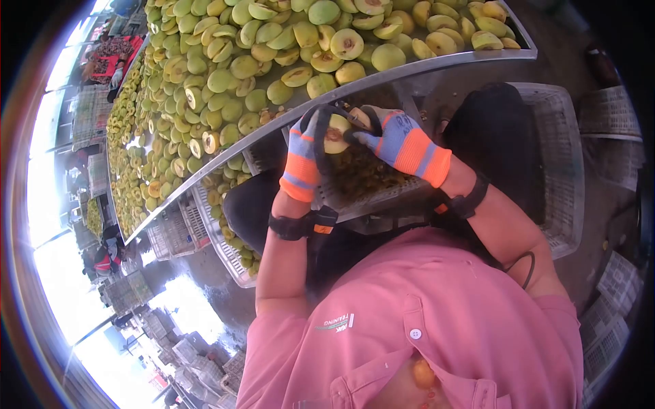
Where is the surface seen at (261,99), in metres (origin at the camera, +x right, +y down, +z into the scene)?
(-0.156, -0.257, 0.390)

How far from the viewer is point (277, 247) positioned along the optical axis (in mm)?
318

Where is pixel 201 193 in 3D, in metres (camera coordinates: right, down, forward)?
(-0.561, -0.099, 0.771)

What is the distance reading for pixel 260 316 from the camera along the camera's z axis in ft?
0.939

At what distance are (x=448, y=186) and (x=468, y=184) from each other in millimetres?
30

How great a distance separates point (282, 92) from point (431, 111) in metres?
0.568

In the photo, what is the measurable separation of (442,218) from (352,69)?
0.314m

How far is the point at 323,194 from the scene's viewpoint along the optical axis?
2.153 ft

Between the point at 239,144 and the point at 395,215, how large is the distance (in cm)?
60.4

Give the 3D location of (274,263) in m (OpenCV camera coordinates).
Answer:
(-0.093, 0.076, 0.326)

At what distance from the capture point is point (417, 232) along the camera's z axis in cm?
35.5

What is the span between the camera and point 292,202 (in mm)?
288

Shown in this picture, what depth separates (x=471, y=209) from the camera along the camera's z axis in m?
0.240

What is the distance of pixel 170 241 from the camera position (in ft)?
3.430

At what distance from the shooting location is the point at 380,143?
0.850 feet

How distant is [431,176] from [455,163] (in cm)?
4.3

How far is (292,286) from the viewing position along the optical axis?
360 mm
